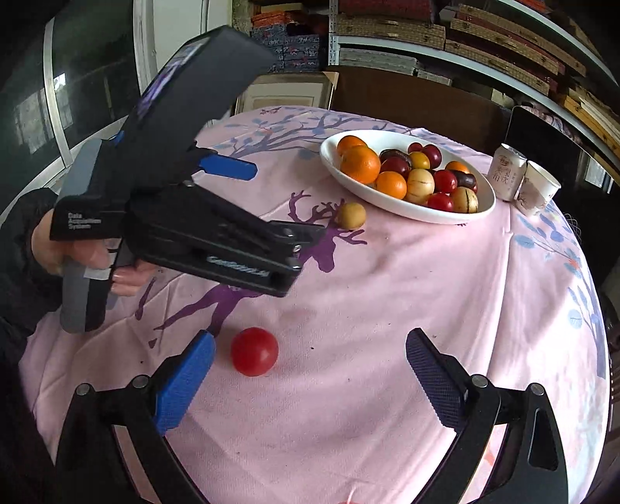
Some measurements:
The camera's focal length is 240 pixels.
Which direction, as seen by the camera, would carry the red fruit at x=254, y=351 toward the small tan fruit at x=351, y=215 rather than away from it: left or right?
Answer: right
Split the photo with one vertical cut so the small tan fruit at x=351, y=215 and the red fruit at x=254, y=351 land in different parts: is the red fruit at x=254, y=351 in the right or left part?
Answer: left
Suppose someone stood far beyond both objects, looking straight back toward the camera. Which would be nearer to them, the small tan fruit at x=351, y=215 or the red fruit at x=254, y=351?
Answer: the small tan fruit
